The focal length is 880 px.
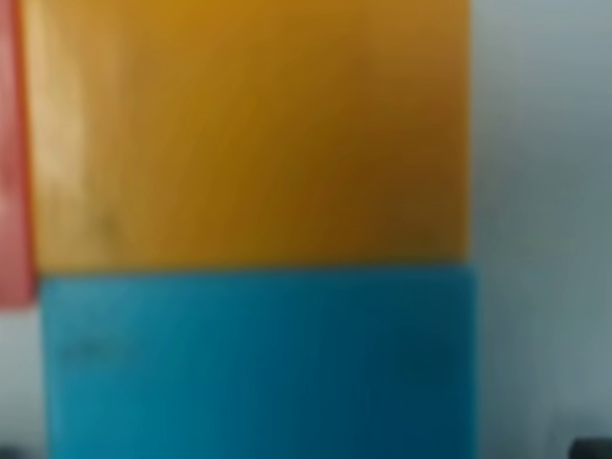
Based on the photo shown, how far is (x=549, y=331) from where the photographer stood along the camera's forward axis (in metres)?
0.128

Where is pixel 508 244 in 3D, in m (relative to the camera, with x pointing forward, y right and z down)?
(0.126, 0.028, 0.002)

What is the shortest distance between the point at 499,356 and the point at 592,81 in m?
0.040

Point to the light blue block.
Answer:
[258,427]

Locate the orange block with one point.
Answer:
(243,89)

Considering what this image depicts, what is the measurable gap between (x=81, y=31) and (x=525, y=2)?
0.059m

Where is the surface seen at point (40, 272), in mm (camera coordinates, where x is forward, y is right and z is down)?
(113, -34, 6)

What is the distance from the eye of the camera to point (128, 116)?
0.114 meters

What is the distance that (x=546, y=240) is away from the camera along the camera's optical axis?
0.416 ft

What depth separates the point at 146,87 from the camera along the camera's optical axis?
0.375ft

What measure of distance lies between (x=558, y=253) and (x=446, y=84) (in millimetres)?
29

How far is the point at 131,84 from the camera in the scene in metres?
0.114

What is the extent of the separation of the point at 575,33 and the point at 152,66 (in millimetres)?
58

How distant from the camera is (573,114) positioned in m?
0.126

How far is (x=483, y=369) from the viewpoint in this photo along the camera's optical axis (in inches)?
4.99

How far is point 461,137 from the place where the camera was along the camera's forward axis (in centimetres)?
12.2
